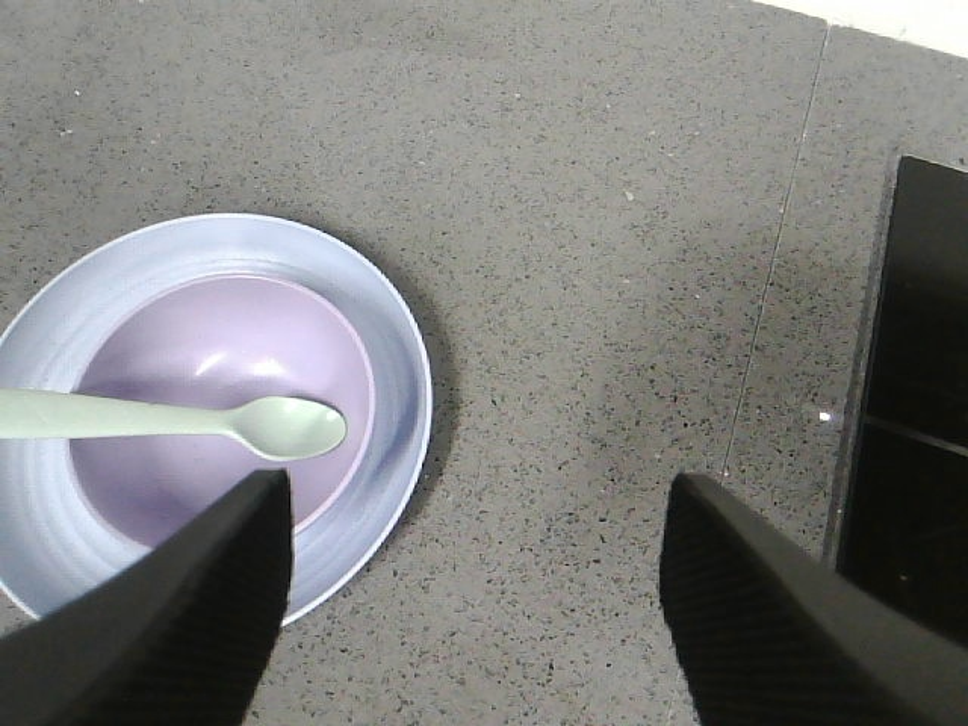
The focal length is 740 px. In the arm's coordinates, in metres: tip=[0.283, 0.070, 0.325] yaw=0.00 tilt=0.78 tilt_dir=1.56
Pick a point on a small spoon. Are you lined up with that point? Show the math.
Small spoon: at (283, 430)
Going straight down, the gripper lands at: (464, 613)
Gap right in the picture ~ -0.090 m
Gap up in the picture ~ 0.083 m
Picture right, in the arm's axes = (cos(yaw), sin(yaw)) = (cos(0.00), sin(0.00)) = (1.000, 0.000)
Picture up, in the arm's axes = (-sin(yaw), cos(yaw)) = (0.000, 1.000)
Move = gap right * picture right + gap up * picture up = -0.090 * (1.000, 0.000) + 0.083 * (0.000, 1.000) = (-0.090, 0.083) m
Target = tip + move = (0.283, 0.070) + (-0.090, 0.083) = (0.193, 0.153) m
Length of the move = sqrt((-0.090)**2 + 0.083**2) = 0.122 m
Lined up (within 0.02 m)? 0.122 >= 0.02, so no
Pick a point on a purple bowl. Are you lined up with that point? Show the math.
Purple bowl: at (223, 341)
Going straight down, the gripper lands at: (464, 613)
Gap right in the picture ~ -0.126 m
Gap up in the picture ~ 0.130 m
Picture right, in the arm's axes = (cos(yaw), sin(yaw)) = (cos(0.00), sin(0.00)) = (1.000, 0.000)
Picture up, in the arm's axes = (-sin(yaw), cos(yaw)) = (0.000, 1.000)
Move = gap right * picture right + gap up * picture up = -0.126 * (1.000, 0.000) + 0.130 * (0.000, 1.000) = (-0.126, 0.130) m
Target = tip + move = (0.283, 0.070) + (-0.126, 0.130) = (0.157, 0.200) m
Length of the move = sqrt((-0.126)**2 + 0.130**2) = 0.181 m
Lined up (within 0.02 m)? 0.181 >= 0.02, so no
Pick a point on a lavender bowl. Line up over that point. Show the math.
Lavender bowl: at (139, 321)
Going straight down, the gripper lands at: (464, 613)
Gap right in the picture ~ -0.157 m
Gap up in the picture ~ 0.128 m
Picture right, in the arm's axes = (cos(yaw), sin(yaw)) = (cos(0.00), sin(0.00)) = (1.000, 0.000)
Picture up, in the arm's axes = (-sin(yaw), cos(yaw)) = (0.000, 1.000)
Move = gap right * picture right + gap up * picture up = -0.157 * (1.000, 0.000) + 0.128 * (0.000, 1.000) = (-0.157, 0.128) m
Target = tip + move = (0.283, 0.070) + (-0.157, 0.128) = (0.126, 0.198) m
Length of the move = sqrt((-0.157)**2 + 0.128**2) = 0.203 m
Lined up to begin with (within 0.02 m)? 0.203 >= 0.02, so no
